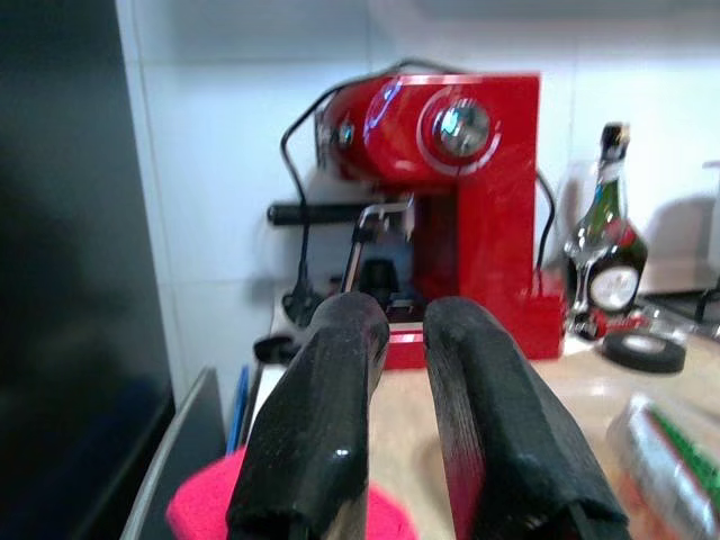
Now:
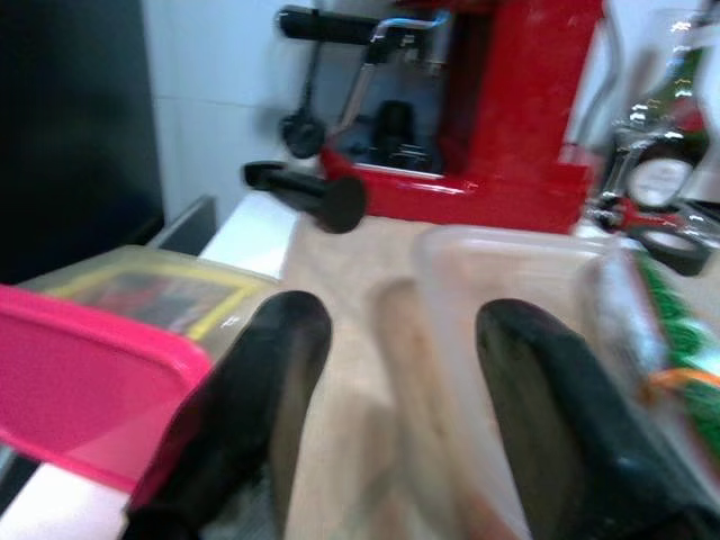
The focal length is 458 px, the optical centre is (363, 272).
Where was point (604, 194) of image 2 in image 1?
[575, 306]
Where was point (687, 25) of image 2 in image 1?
[597, 164]
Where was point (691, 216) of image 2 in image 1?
[654, 313]
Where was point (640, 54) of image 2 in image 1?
[566, 188]
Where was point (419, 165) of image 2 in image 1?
[412, 314]
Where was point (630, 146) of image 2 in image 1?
[585, 264]
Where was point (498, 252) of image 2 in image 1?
hidden
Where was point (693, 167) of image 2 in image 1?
[640, 270]
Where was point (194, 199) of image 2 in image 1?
[197, 374]
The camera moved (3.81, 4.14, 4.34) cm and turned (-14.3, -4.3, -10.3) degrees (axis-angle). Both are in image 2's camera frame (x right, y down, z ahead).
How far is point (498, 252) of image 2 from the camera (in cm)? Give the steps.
Same point in image 1: hidden, so can't triangulate
Depth by eye: about 23.5 cm
